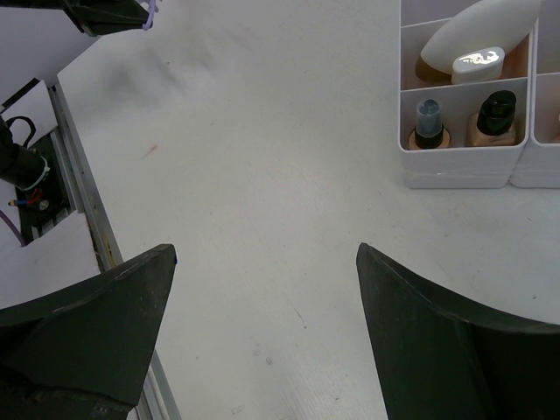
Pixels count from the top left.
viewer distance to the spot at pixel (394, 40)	17.1 inches
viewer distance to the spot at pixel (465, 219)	12.5 inches
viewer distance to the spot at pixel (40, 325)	2.6 inches
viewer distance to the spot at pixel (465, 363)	2.6 inches
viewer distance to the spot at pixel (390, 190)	14.0 inches
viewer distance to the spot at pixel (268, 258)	14.8 inches
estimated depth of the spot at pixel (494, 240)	11.9 inches
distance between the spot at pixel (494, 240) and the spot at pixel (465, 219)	1.2 inches
